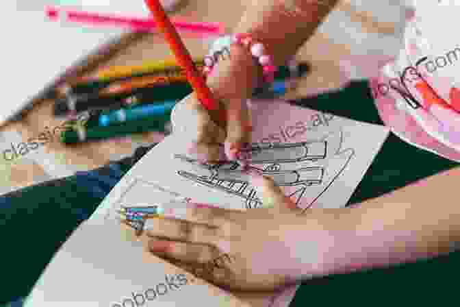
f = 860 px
Depth estimate for the beaded bracelet, please. 61.5 cm
Which lies at the greater depth: pixel (x=317, y=203) or the colored pencil at (x=129, y=21)? the colored pencil at (x=129, y=21)
Depth ordering question: pixel (x=446, y=100) in front of pixel (x=92, y=70) relative to the camera? yes
Camera-to-pixel (x=426, y=0) range? 59.5 cm
I need the actual distance from the colored pencil at (x=129, y=21) to the beaded bracelet at (x=254, y=51), not the on-screen one. 21.5 cm
Quick check: how far is pixel (x=446, y=100) from pixel (x=92, y=70)? 32.8 cm
